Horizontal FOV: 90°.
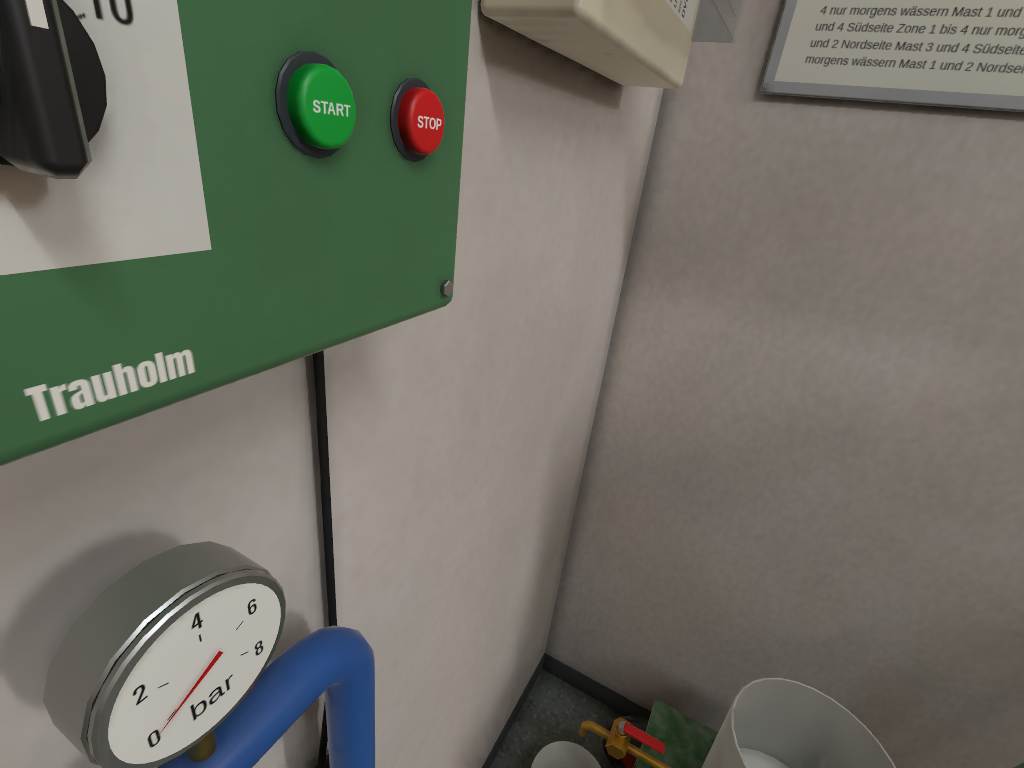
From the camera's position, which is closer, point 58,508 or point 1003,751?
point 58,508

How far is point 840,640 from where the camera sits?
92.0 centimetres

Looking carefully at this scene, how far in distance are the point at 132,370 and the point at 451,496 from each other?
422 millimetres

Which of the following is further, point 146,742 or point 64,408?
point 146,742

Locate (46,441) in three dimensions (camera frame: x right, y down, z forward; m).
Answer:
(-0.106, 0.013, 0.116)

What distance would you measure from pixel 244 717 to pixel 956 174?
90.3 cm

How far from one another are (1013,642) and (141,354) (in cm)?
116.8

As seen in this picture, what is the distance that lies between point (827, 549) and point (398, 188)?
971 mm

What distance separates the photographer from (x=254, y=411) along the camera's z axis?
27.6 cm

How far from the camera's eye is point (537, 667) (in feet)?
4.15

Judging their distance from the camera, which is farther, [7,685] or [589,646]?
[589,646]

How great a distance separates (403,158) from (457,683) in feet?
2.48

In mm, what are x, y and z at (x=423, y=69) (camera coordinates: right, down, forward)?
(-32, -115, 185)

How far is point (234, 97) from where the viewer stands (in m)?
0.13

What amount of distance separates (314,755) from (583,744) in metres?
0.95

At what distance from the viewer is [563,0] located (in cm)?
31.1

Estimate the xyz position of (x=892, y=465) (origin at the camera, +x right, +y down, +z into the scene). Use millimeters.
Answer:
(589, 126, 786)

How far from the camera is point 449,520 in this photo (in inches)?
21.41

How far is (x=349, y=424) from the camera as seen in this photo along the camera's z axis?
0.35 meters

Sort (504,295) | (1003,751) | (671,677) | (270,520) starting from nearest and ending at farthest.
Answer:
(270,520)
(504,295)
(1003,751)
(671,677)

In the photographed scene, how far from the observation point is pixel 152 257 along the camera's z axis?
0.12 m

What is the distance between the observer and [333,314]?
182 millimetres

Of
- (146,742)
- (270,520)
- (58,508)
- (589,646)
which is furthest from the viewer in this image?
(589,646)
